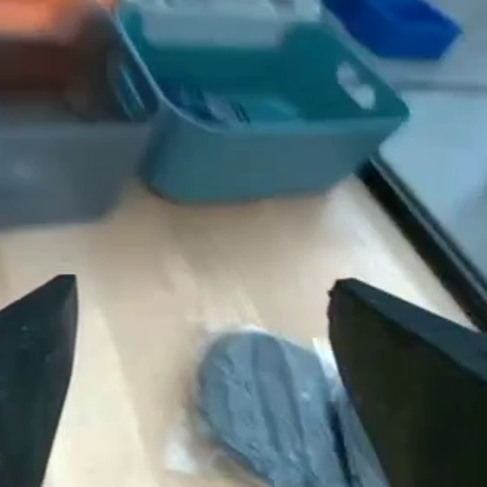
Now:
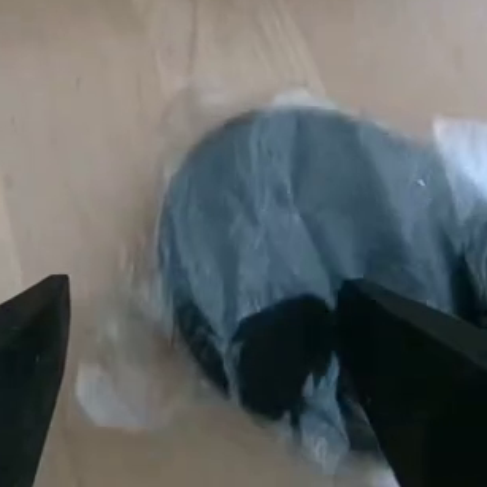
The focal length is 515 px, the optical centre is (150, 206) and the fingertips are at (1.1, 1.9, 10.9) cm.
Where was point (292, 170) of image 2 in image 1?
[252, 359]
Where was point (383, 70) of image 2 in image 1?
[290, 314]
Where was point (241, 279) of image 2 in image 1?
[235, 406]
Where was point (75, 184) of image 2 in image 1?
[152, 366]
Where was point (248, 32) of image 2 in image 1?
[225, 296]
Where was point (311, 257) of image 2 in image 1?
[268, 399]
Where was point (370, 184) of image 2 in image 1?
[286, 367]
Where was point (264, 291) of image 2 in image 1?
[248, 414]
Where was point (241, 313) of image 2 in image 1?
[238, 427]
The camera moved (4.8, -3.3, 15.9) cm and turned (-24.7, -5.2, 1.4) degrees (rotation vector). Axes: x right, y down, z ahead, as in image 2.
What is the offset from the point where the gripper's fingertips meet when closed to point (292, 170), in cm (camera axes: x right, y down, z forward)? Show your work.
Match in image 1: (252, 359)
Lens distortion: small
With the camera's turn undone = (252, 359) rotated by (24.7, 5.2, -1.4) degrees = (299, 130)
Parallax in y = 130 - 170 = -40 px
Pixels from centre = 130 - 206 = -76 px
Depth = (focal length × move down - pixels from centre × move ahead) / parallax = (515 × (-3.3) - (-76) × 15.9) / (-40) = (-1699.5 - (-1208.4)) / (-40) = -491.1 / (-40) = 12.3 cm
Right of the camera = (x - centre x) × depth / focal length = (292 - 150) × 12.3 / 515 = 3.4 cm
Down from the camera = (y - centre y) × depth / focal length = (170 - 206) × 12.3 / 515 = -0.9 cm
From the fingertips = (right, down, depth) - fingertips = (3.4, -0.9, 12.3) - (1.1, 1.9, 10.9) = (2.3, -2.8, 1.4) cm
Between the fingers? no
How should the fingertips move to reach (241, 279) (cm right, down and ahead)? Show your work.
Match in image 1: (235, 406)
Lens distortion: small
With the camera's turn undone = (235, 406) rotated by (24.7, 5.2, -1.4) degrees = (279, 173)
Parallax in y = 173 - 279 = -106 px
Pixels from centre = 173 - 206 = -33 px
Depth = (focal length × move down - pixels from centre × move ahead) / parallax = (515 × (-3.3) - (-33) × 15.9) / (-106) = (-1699.5 - (-524.7)) / (-106) = -1174.8 / (-106) = 11.1 cm
Right of the camera = (x - centre x) × depth / focal length = (241 - 150) × 11.1 / 515 = 2.0 cm
Down from the camera = (y - centre y) × depth / focal length = (279 - 206) × 11.1 / 515 = 1.6 cm
From the fingertips = (right, down, depth) - fingertips = (2.0, 1.6, 11.1) - (1.1, 1.9, 10.9) = (0.9, -0.3, 0.2) cm
Between the fingers? yes
